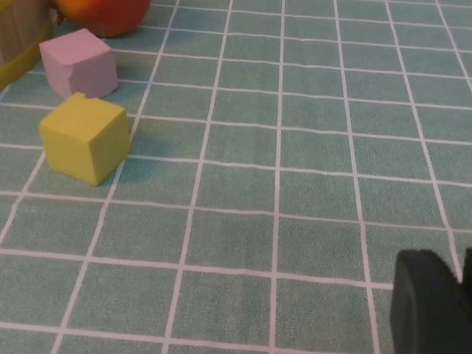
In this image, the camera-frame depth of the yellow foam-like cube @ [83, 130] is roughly 291 mm.
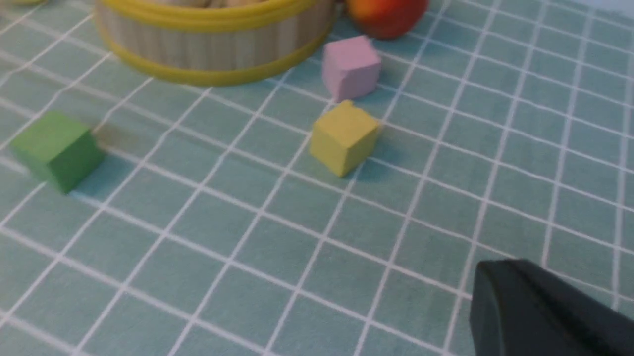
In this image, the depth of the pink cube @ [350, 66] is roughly 355 mm.
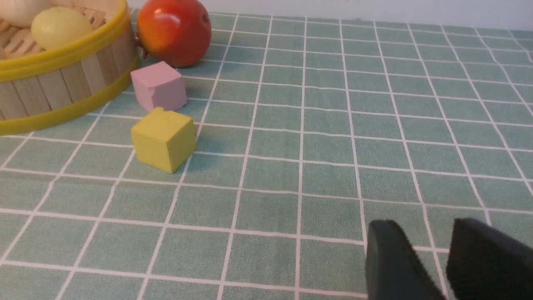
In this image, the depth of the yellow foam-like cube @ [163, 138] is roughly 289 mm.
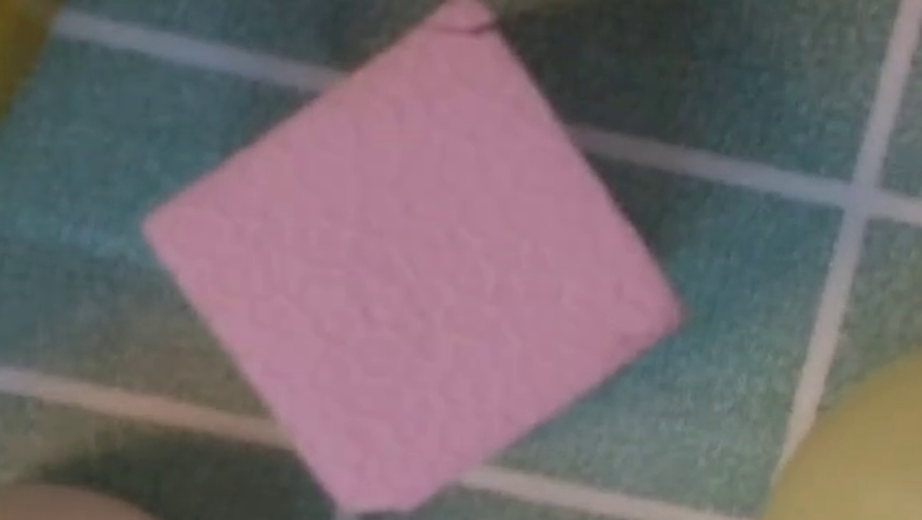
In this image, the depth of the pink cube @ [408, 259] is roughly 129 mm.
